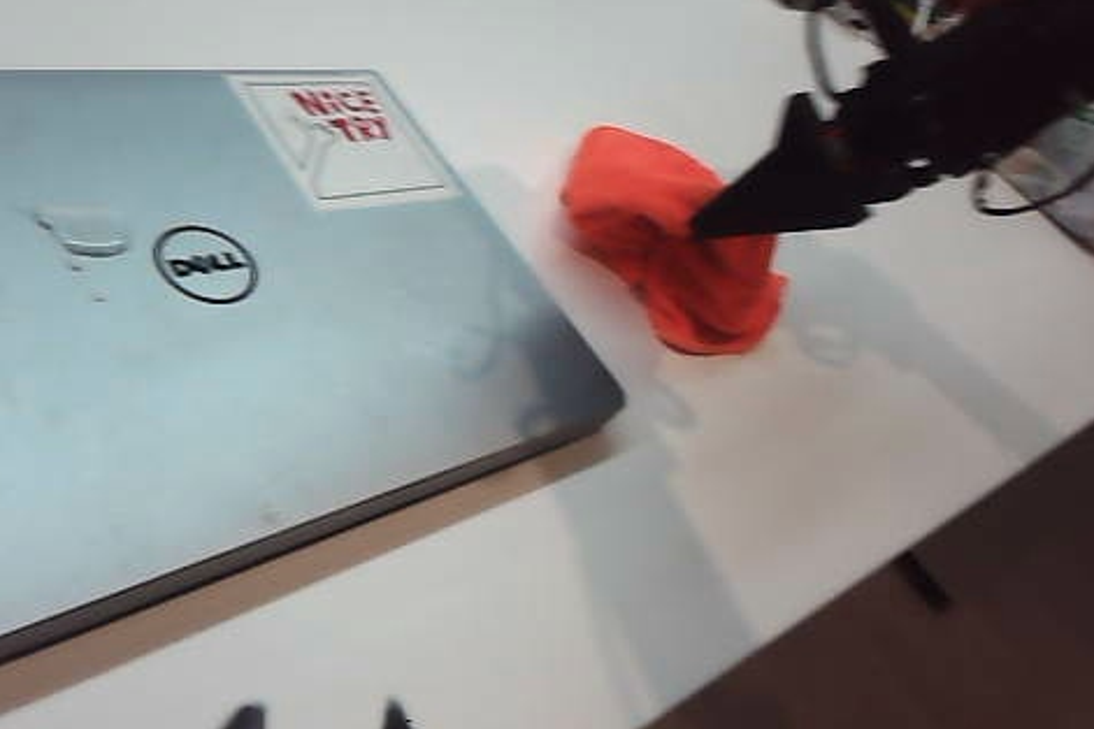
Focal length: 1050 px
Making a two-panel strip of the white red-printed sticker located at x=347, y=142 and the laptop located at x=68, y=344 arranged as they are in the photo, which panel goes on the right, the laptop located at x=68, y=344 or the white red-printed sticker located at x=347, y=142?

the white red-printed sticker

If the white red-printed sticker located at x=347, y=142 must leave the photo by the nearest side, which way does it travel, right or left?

left

